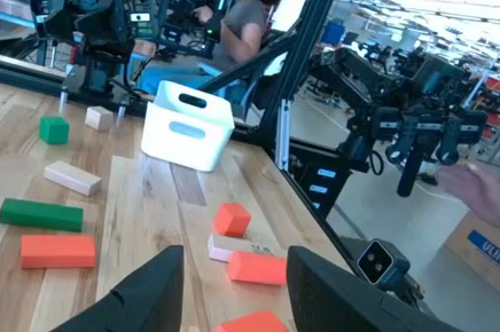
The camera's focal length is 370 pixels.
Operator: If each half of the frame held a separate inventory, which half's inventory, right or left, would be missing the green bar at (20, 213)?
Robot: Right
Operator: If this image were spun half a turn, would the gripper appear left of the green bar?
Robot: Yes
